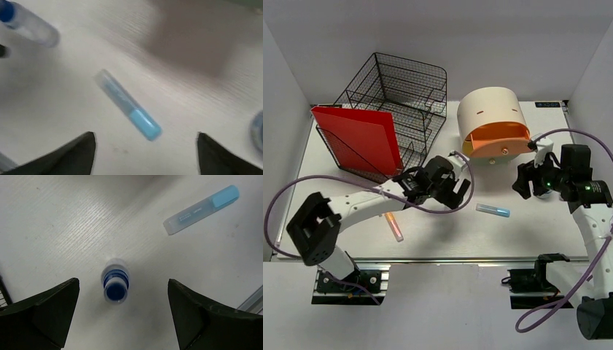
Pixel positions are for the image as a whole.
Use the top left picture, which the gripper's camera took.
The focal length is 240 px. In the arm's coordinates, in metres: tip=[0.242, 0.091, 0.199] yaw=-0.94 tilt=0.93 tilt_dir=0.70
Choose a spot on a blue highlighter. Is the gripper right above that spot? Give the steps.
Blue highlighter: at (128, 105)
Going straight down, the gripper lands at: (164, 128)
Gap right in the image ≈ -0.048 m
Gap up in the image ≈ 0.031 m
Image right, in the arm's axes = (cos(yaw), sin(yaw)) = (cos(-0.94), sin(-0.94)) = (0.590, -0.808)
Image up, in the arm's axes = (-sin(yaw), cos(yaw)) = (0.808, 0.590)
Move = gap right × image right + gap up × image up = -0.048 × (0.590, -0.808) + 0.031 × (0.808, 0.590) = (-0.003, 0.057) m
New position = tip + move = (0.242, 0.091) + (-0.003, 0.057) = (0.239, 0.148) m
Distance to move = √((-0.003)² + 0.057²) = 0.057 m
Lined up (within 0.02 m)? 0.057 ≥ 0.02, so no
